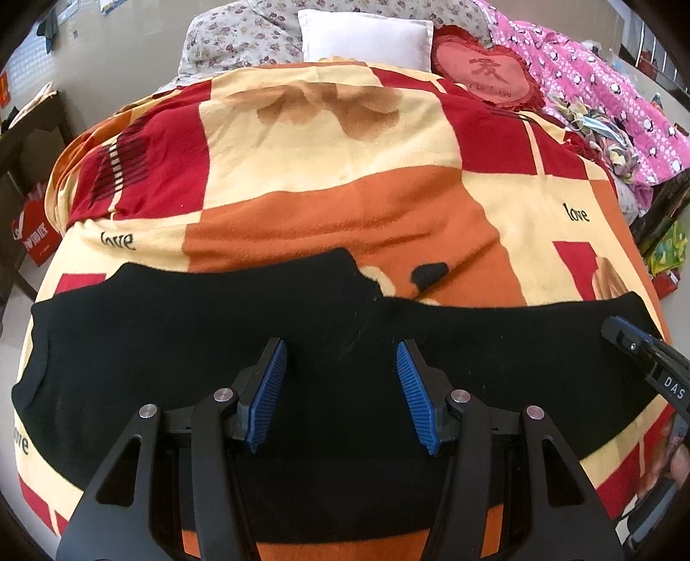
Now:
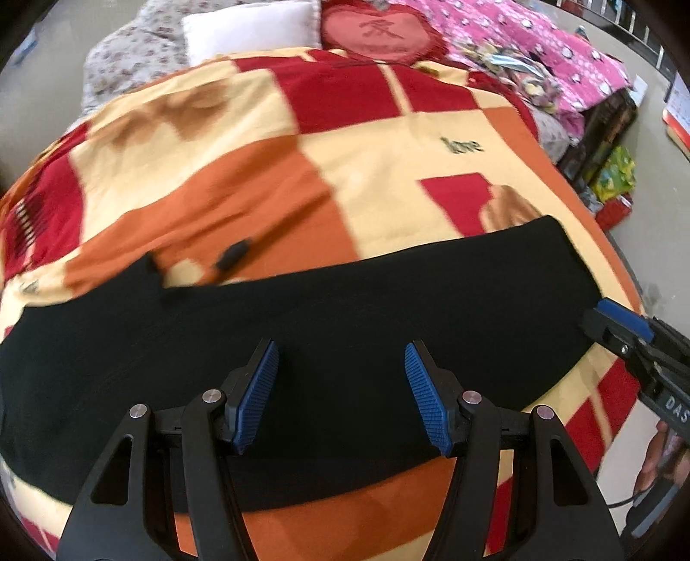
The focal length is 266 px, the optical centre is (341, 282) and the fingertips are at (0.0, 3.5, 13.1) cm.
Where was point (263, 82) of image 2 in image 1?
[432, 106]
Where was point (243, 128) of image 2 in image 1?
[415, 147]
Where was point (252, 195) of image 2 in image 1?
[430, 219]
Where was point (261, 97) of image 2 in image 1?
[430, 121]
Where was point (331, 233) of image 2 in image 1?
[504, 276]
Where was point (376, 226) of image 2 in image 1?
[531, 277]
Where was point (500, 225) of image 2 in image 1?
[602, 293]
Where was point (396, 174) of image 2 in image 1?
[538, 231]
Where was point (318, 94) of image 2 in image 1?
[476, 134]
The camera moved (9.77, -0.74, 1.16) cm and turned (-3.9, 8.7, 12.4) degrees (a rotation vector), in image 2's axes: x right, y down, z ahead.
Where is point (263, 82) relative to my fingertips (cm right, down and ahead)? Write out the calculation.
Same point in image 1: (432, 106)
Lens distortion: too large to triangulate
Depth by eye ≈ 20.7 cm
Right of the camera ≈ -8.0 cm
Down from the camera ≈ -20.5 cm
From the fingertips = (right, down, depth) - fingertips = (-8.0, -20.5, 20.7) - (0.0, 3.5, 13.1) = (-8.0, -24.0, 7.6) cm
Between the fingers? no
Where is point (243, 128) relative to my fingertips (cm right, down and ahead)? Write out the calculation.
Same point in image 1: (415, 147)
Lens distortion: too large to triangulate
Depth by eye ≈ 20.7 cm
Right of the camera ≈ -9.2 cm
Down from the camera ≈ -14.4 cm
From the fingertips = (right, down, depth) - fingertips = (-9.2, -14.4, 20.7) - (0.0, 3.5, 13.1) = (-9.2, -17.9, 7.6) cm
Between the fingers? no
